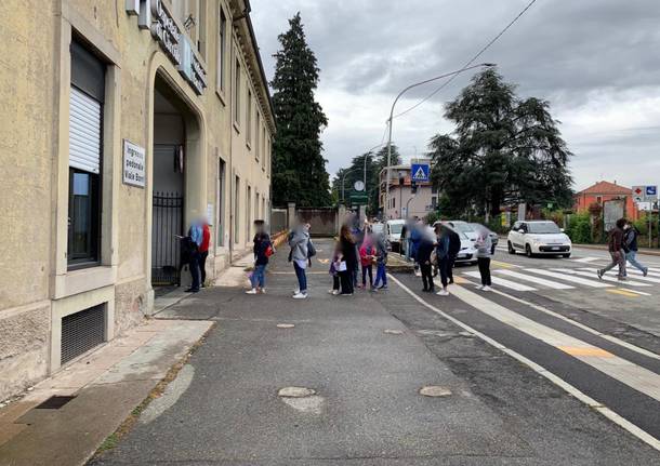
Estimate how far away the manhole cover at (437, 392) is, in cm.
506.1
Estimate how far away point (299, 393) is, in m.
4.99
